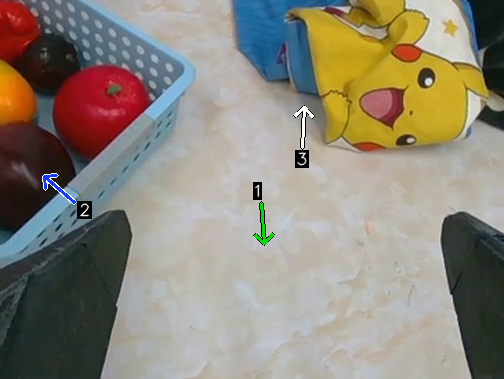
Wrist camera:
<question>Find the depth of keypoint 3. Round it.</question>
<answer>21 in</answer>
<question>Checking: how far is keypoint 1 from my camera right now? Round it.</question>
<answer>18 in</answer>
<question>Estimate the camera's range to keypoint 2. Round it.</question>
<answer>15 in</answer>
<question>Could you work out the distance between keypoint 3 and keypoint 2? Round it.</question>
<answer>10 in</answer>
